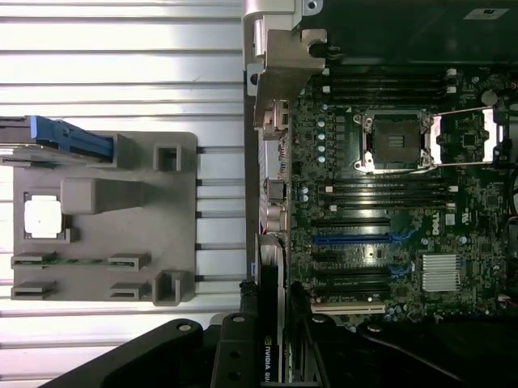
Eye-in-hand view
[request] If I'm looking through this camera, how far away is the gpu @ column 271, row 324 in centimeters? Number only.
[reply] 14
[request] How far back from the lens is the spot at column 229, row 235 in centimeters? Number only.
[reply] 40
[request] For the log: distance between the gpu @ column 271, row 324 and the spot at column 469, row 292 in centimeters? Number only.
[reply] 36
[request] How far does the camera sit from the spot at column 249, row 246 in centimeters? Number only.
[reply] 38
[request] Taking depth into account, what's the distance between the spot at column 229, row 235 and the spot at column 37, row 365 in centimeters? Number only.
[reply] 29
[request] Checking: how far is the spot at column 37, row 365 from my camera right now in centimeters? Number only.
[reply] 39
